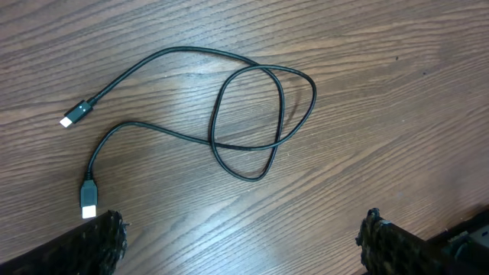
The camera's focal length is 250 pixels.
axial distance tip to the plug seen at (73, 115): 15.3 cm
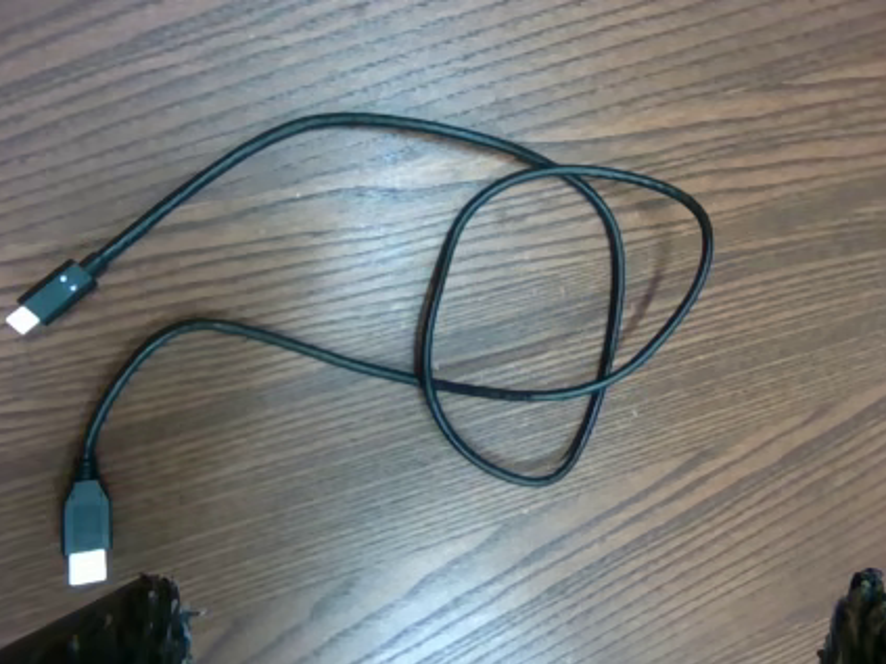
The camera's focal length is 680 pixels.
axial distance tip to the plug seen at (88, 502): 13.2 cm
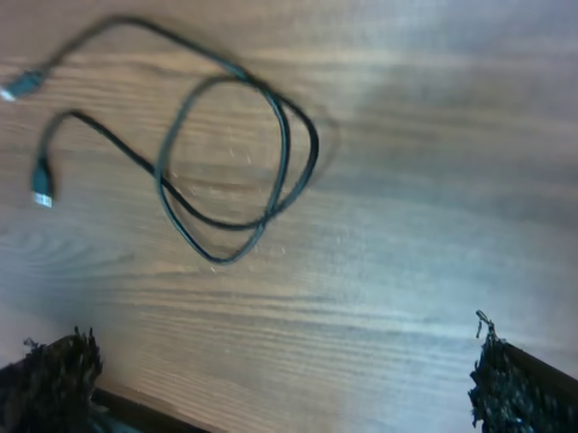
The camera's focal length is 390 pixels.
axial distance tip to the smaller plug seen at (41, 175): 24.5 cm
